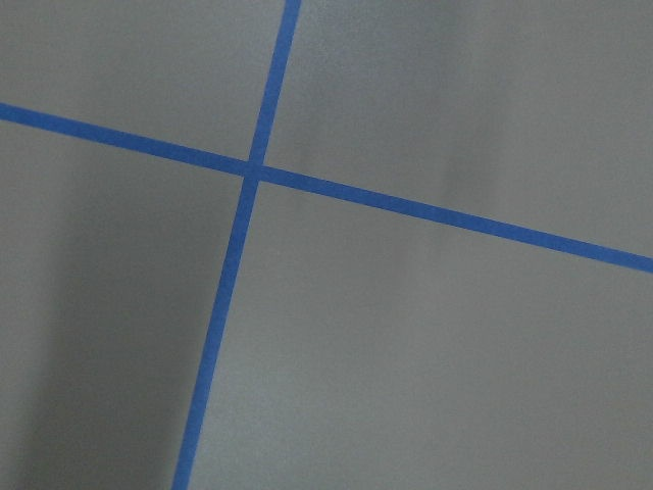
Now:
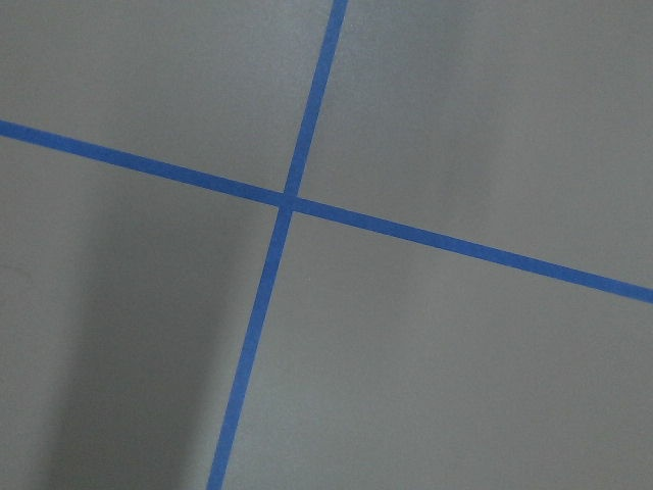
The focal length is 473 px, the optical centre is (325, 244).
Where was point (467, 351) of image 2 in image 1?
[448, 326]
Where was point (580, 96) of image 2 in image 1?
[566, 51]
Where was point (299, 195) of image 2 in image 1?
[265, 163]
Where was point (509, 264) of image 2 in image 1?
[492, 233]
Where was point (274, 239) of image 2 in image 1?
[240, 211]
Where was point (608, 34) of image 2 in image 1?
out of view
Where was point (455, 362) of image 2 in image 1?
[436, 338]
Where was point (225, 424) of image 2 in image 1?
[193, 408]
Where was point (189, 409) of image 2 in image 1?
[153, 393]
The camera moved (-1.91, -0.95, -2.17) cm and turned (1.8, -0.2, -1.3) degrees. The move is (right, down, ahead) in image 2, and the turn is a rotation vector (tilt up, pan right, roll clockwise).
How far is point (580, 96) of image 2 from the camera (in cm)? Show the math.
Match in image 1: (566, 51)
Lens distortion: small
Without the rotation = (566, 51) rotated by (-1.8, 0.2, 1.3) degrees = (569, 73)
Shift in y = 73 - 96 = -23 px
Pixels from centre = 73 - 244 = -171 px
Depth = (focal length · move down - pixels from centre · move ahead) / shift = (473 · (-0.95) - (-171) · (-2.17)) / (-23) = (-449.35 - 371.07) / (-23) = -820.42 / (-23) = 35.7 cm
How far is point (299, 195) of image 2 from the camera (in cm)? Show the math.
Match in image 1: (265, 163)
Lens distortion: small
Without the rotation = (265, 163) rotated by (-1.8, 0.2, 1.3) degrees = (269, 177)
Shift in x = 269 - 299 = -30 px
Pixels from centre = 269 - 325 = -56 px
Depth = (focal length · move right - pixels from centre · move ahead) / shift = (473 · (-1.91) - (-56) · (-2.17)) / (-30) = (-903.43 - 121.52) / (-30) = -1024.95 / (-30) = 34.2 cm
